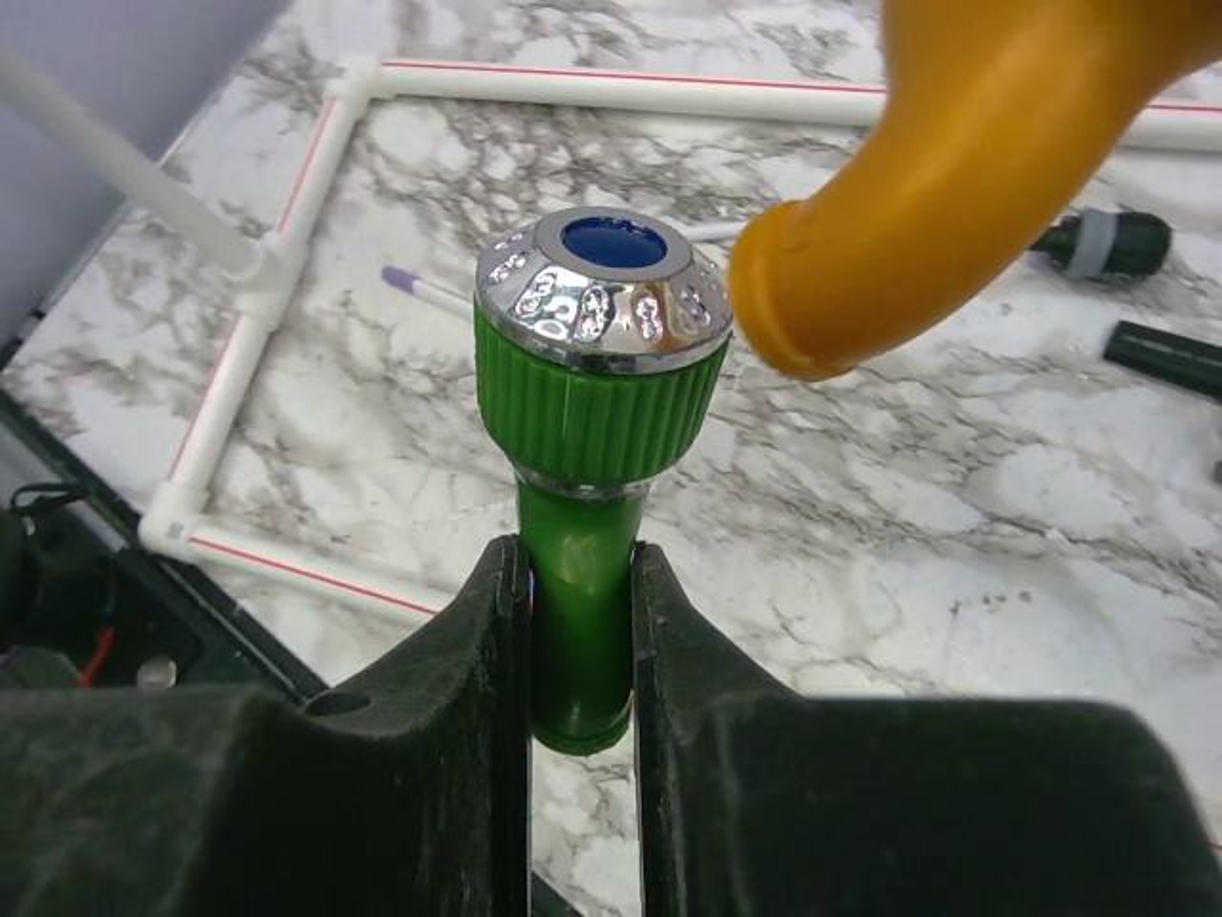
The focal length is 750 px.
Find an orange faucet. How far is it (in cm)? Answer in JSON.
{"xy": [1012, 94], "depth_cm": 6.1}
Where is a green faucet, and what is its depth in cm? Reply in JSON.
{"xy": [604, 319], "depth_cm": 9.7}
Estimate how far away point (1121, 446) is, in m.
0.400
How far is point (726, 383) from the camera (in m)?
0.463
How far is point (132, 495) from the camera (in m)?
0.549
